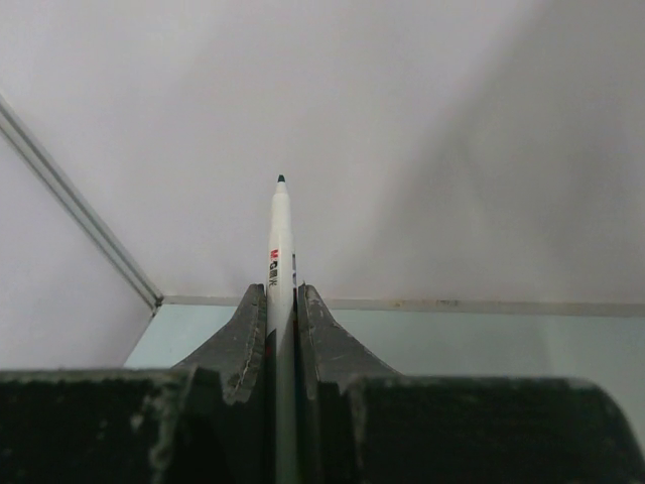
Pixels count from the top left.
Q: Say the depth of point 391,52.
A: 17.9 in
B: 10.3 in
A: A
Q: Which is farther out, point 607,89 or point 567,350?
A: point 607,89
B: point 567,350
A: B
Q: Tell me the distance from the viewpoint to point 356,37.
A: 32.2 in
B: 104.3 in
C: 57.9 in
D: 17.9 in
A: D
